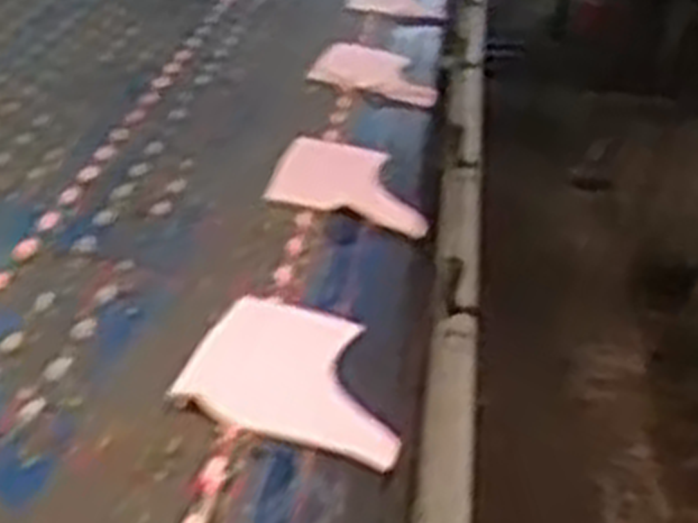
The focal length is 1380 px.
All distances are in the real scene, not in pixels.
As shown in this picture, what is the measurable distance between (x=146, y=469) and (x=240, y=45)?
130.4 centimetres

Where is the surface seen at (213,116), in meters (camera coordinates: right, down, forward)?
(-0.194, -0.208, 1.965)

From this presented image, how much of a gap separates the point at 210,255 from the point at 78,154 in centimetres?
32.3

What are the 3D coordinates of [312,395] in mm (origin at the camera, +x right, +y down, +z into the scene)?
(-30, 112, 1164)

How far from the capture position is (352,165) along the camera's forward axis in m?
1.741

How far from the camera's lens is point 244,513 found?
1006mm

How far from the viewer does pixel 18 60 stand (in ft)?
6.401

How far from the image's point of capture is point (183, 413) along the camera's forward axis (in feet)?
3.640

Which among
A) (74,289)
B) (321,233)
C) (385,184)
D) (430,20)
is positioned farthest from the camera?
(430,20)

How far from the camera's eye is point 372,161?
178.2 centimetres

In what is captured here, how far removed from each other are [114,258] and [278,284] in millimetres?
170

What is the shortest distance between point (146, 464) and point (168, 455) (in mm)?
21

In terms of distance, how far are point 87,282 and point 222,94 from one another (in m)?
0.768

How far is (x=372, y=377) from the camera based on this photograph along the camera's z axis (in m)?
1.382

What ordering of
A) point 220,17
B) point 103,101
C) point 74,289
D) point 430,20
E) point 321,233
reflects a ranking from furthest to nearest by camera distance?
point 430,20 > point 220,17 > point 103,101 > point 321,233 > point 74,289

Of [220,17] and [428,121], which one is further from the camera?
[220,17]

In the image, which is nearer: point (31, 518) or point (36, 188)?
point (31, 518)

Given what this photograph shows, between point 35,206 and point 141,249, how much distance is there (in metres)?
0.158

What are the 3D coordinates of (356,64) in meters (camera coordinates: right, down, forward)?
(0.012, -0.317, 2.208)

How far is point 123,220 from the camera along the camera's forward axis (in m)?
1.489

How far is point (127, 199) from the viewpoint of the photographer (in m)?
1.538

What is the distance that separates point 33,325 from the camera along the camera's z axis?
4.024ft

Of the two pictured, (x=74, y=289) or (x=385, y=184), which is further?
(x=385, y=184)
